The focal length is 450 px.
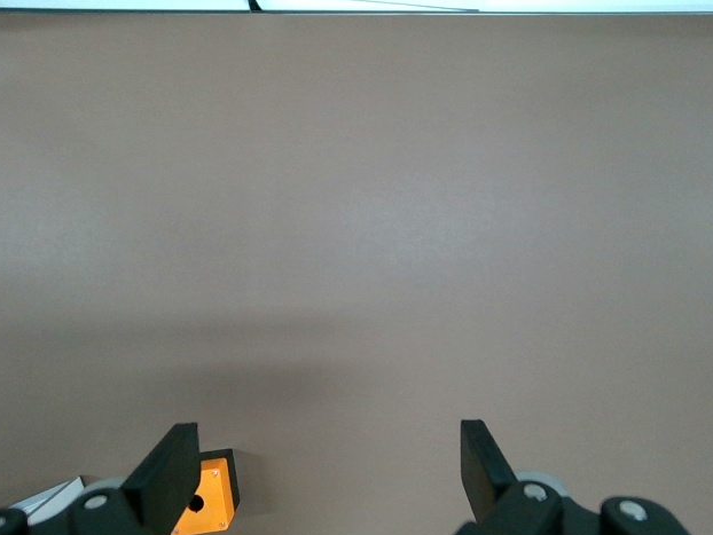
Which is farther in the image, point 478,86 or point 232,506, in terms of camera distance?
point 478,86

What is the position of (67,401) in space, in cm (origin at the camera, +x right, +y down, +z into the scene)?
(-40.1, 18.6, 61.1)

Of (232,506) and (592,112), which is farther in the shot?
(592,112)

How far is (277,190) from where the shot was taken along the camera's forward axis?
0.610 m

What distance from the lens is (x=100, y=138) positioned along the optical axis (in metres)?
0.608

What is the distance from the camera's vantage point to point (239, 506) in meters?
0.613

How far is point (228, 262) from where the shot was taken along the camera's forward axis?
0.610m

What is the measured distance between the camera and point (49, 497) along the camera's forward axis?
0.576 meters

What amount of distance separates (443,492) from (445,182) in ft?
1.412

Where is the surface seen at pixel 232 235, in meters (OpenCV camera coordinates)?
(-0.171, -0.044, 0.610)

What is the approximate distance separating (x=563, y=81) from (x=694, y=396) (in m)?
0.477

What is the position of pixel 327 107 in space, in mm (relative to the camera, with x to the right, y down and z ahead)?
(-40, -220, 609)

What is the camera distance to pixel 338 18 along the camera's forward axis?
60.8 centimetres

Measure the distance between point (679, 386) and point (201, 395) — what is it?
2.188 feet

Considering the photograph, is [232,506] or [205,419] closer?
[232,506]

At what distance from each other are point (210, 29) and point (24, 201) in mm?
349

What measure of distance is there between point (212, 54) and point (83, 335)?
42.7 cm

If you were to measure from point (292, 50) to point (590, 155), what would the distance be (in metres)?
0.437

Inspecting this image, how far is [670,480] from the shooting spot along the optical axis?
614 mm

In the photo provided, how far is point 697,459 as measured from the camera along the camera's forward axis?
614 millimetres

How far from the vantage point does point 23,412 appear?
611mm
